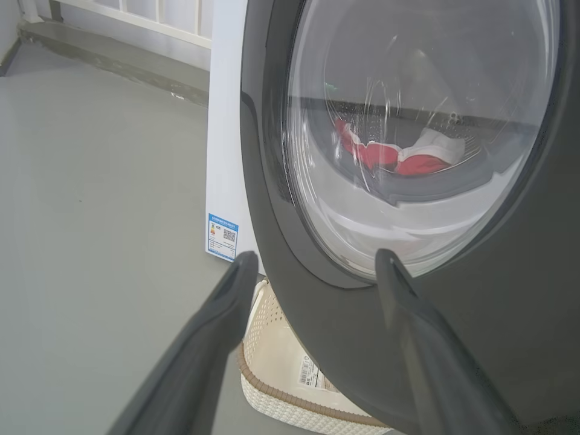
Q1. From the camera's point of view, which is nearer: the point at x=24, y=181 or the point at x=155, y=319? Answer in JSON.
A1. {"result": "point at x=155, y=319"}

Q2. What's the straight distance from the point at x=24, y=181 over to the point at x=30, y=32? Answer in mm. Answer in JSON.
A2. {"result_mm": 738}

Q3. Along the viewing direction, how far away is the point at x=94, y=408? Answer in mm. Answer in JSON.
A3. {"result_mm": 453}

